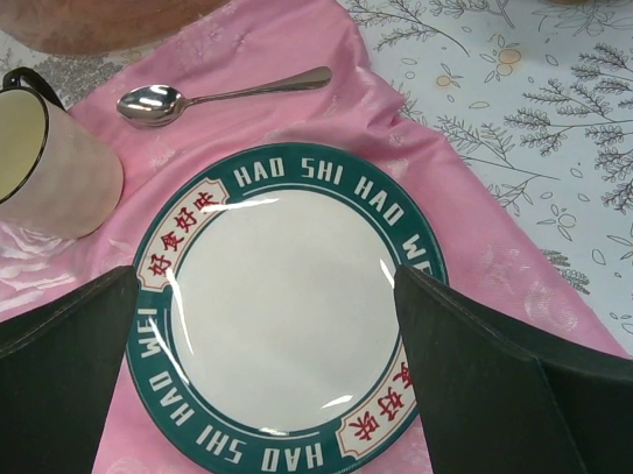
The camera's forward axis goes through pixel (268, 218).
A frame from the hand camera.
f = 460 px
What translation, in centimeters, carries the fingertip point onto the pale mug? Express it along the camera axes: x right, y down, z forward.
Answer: (-17.6, -6.3, 16.7)
